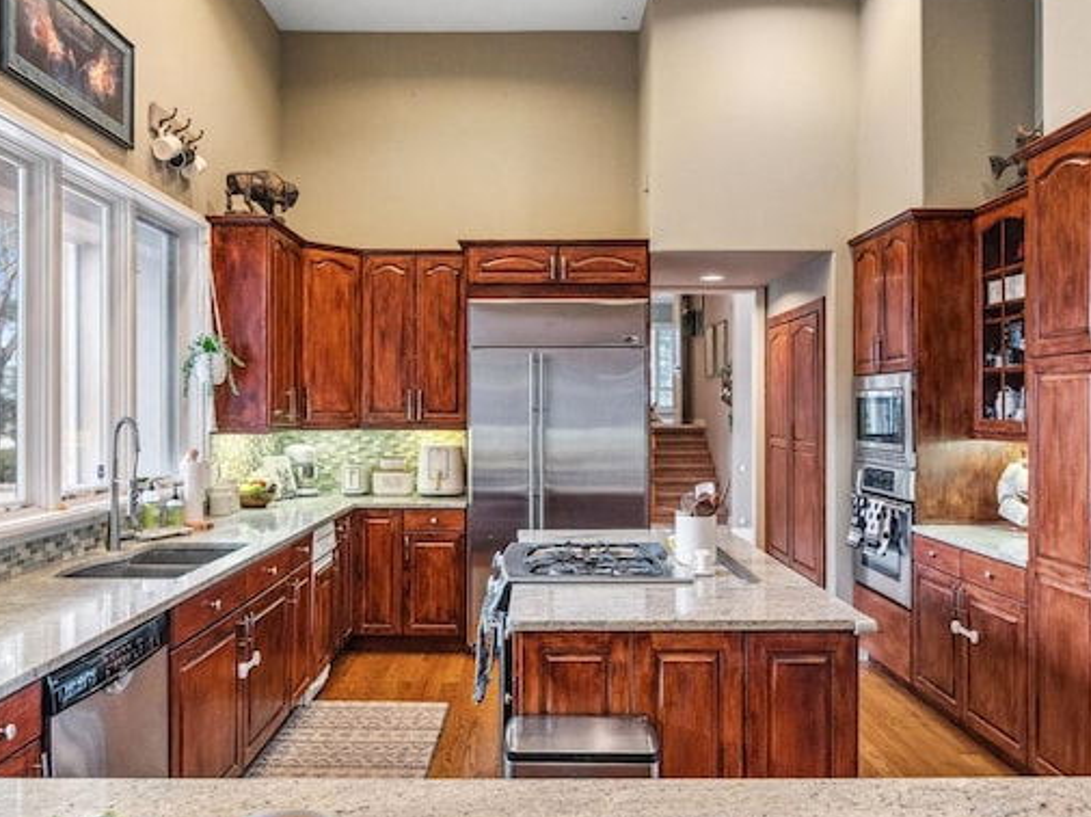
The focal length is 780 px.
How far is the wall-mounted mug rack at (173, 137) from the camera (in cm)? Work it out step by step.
Endpoints: (150, 104), (193, 178)
Physical size ~ 42.3 cm
Size in the image = sqrt((193 - 150)**2 + (178 - 104)**2) = 86 px
Distance = focal length * physical size / size in the image = 780 * 42.3 / 86 = 383.7 cm
